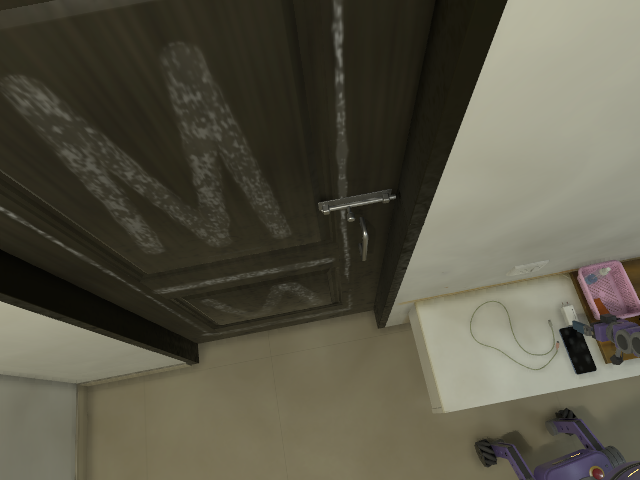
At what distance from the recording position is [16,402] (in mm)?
1643

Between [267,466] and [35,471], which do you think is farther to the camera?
[267,466]

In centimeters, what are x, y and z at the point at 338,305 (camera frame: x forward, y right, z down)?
(192.5, 7.9, 27.8)

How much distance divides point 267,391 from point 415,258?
1159 mm

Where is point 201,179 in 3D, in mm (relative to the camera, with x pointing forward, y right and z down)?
(826, -216, -110)

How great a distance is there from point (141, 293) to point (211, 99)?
86.9cm

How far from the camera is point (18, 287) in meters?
0.969

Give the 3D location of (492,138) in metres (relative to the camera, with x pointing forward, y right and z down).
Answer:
(0.702, 0.268, -0.157)

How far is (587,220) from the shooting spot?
1.170 metres

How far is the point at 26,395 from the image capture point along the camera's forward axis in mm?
1702

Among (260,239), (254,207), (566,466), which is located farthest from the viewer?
(566,466)

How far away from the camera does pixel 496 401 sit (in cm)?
157.0

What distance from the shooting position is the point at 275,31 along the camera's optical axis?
0.550 metres

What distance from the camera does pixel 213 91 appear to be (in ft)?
2.050

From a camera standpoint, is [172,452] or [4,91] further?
[172,452]

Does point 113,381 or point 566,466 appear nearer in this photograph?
point 566,466

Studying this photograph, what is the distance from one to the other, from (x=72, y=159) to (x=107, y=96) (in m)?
0.164

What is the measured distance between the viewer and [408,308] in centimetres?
180.9

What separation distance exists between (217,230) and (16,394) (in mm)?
1217

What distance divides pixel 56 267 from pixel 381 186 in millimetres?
777

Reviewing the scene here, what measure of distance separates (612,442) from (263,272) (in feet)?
5.434

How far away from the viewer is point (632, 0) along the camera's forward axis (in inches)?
19.19

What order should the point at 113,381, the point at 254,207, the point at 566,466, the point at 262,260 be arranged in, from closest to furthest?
1. the point at 254,207
2. the point at 262,260
3. the point at 566,466
4. the point at 113,381
